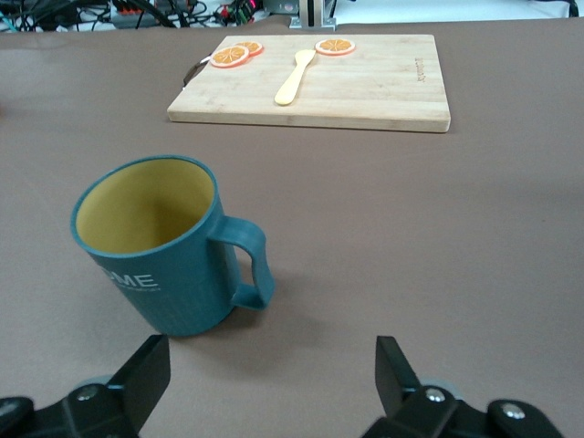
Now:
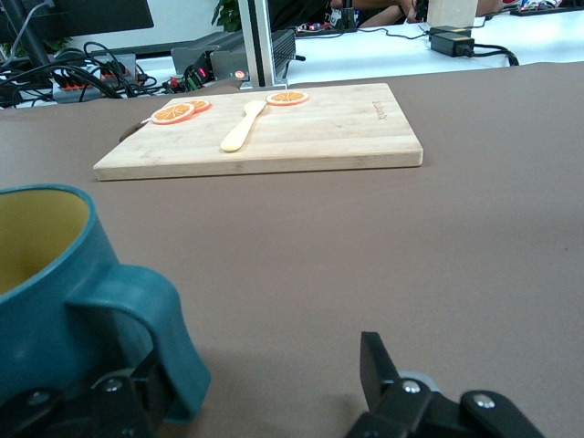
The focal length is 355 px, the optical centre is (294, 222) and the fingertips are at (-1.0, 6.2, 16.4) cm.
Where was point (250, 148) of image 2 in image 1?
[300, 102]
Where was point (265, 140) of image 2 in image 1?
[313, 95]
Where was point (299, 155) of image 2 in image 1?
[342, 114]
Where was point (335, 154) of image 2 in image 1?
[373, 116]
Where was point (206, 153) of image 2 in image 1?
[262, 105]
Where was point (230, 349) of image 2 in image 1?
[284, 268]
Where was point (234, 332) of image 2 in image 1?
[287, 257]
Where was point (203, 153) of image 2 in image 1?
[259, 104]
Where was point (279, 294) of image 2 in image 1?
[319, 234]
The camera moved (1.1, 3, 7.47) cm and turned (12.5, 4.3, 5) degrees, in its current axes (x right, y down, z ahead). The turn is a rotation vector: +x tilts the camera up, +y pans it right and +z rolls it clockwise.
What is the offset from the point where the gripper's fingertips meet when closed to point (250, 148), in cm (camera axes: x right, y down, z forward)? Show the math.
Same point in image 1: (300, 102)
Lens distortion: small
Corrected for the turn = (300, 102) rotated by (-12.5, -4.3, -5) degrees = (267, 184)
Disparity in y = 184 - 148 = 36 px
Pixels from centre = 184 - 222 = -38 px
Depth = (focal length · move down - pixels from centre · move ahead) / disparity = (355 · 3 - (-38) · 7.47) / 36 = (1065 - (-283.86)) / 36 = 1348.86 / 36 = 37.5 cm
Right of the camera = (x - centre x) · depth / focal length = (250 - 294) · 37.5 / 355 = -4.6 cm
Down from the camera = (y - centre y) · depth / focal length = (148 - 222) · 37.5 / 355 = -7.8 cm
From the fingertips = (right, down, depth) - fingertips = (-4.6, -7.8, 37.5) - (-1.0, 6.2, 16.4) = (-3.6, -14.0, 21.1) cm
If I closed now, would that point be between the fingertips? no
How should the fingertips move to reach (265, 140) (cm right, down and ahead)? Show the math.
Same point in image 1: (313, 95)
Lens distortion: small
Corrected for the turn = (313, 95) rotated by (-12.5, -4.3, -5) degrees = (279, 177)
Disparity in y = 177 - 140 = 37 px
Pixels from centre = 177 - 222 = -45 px
Depth = (focal length · move down - pixels from centre · move ahead) / disparity = (355 · 3 - (-45) · 7.47) / 37 = (1065 - (-336.15)) / 37 = 1401.15 / 37 = 37.9 cm
Right of the camera = (x - centre x) · depth / focal length = (265 - 294) · 37.9 / 355 = -3.1 cm
Down from the camera = (y - centre y) · depth / focal length = (140 - 222) · 37.9 / 355 = -8.8 cm
From the fingertips = (right, down, depth) - fingertips = (-3.1, -8.8, 37.9) - (-1.0, 6.2, 16.4) = (-2.1, -15.0, 21.5) cm
If I closed now, would that point be between the fingertips? no
